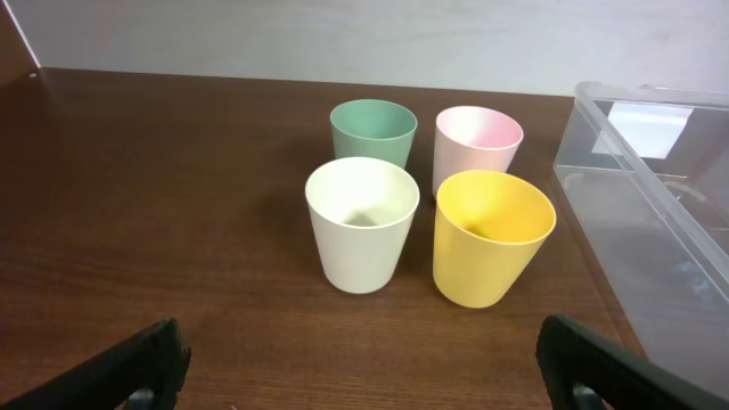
### Relative to the gripper's fingertips, which is closer, the green cup located at <373, 123> or the yellow plastic cup located at <497, 215>?
The yellow plastic cup

### If the yellow plastic cup located at <497, 215> were slid to the pink plastic cup located at <480, 134>, which way would it move in the image, down or up?
Up

### As seen in the picture, which way should the gripper move horizontally to make room between itself and the pink plastic cup located at <480, 134>?
Left

### Would the fingertips go beyond being level with the pink plastic cup located at <480, 134> if the gripper moved 700 mm the way it points? True or false?
True

